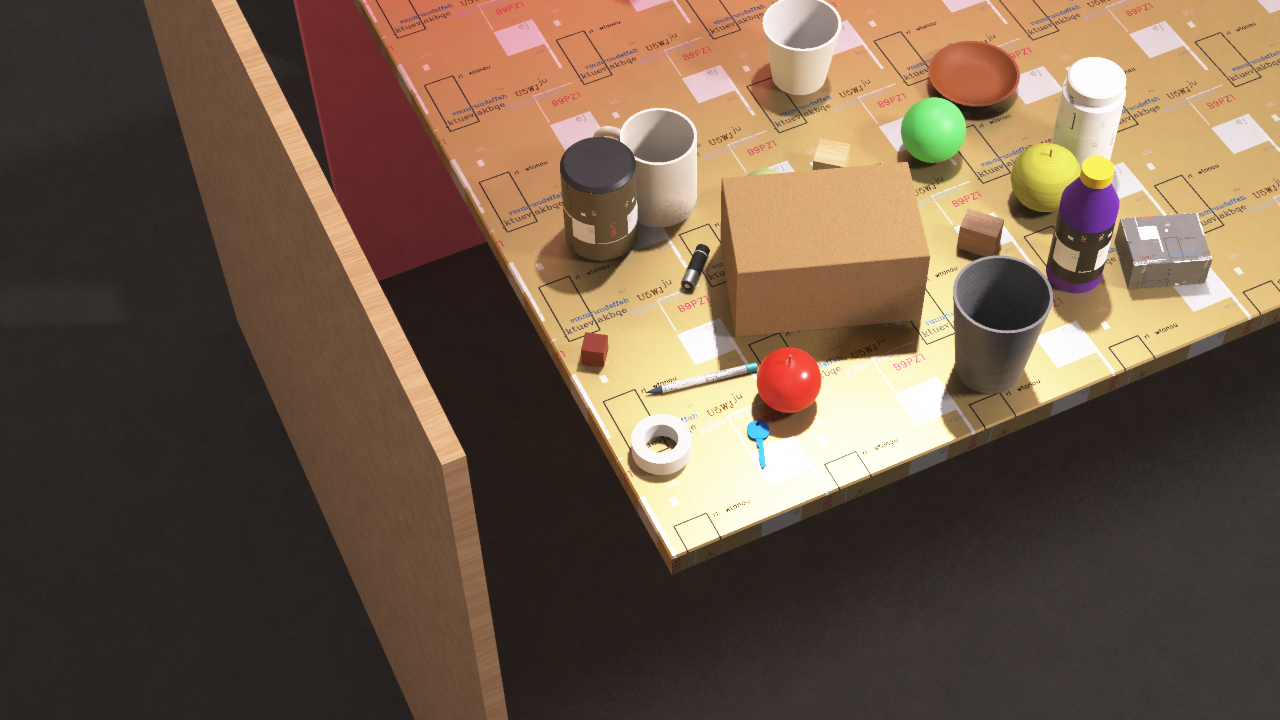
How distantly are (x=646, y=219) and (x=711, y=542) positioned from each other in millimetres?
381

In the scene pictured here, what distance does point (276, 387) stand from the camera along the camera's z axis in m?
2.843

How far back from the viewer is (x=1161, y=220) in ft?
6.616

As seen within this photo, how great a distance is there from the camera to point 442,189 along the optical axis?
3.045 metres

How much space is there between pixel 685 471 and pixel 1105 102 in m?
0.559

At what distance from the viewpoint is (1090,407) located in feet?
9.735

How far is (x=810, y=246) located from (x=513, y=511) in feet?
3.486

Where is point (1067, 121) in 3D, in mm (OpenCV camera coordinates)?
(428, -239, 2045)

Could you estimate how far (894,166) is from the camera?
1.985 m

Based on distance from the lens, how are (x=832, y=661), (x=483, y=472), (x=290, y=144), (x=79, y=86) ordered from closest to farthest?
(x=290, y=144), (x=832, y=661), (x=483, y=472), (x=79, y=86)

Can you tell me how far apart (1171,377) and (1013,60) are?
96.4 centimetres

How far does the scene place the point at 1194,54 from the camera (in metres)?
2.205

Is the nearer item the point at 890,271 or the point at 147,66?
the point at 890,271

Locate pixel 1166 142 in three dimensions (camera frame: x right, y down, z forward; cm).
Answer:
(54.9, -22.7, 212.9)

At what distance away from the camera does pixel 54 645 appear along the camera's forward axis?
276.9 cm

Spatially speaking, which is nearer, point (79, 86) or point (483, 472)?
point (483, 472)

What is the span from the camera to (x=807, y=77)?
215.4 centimetres
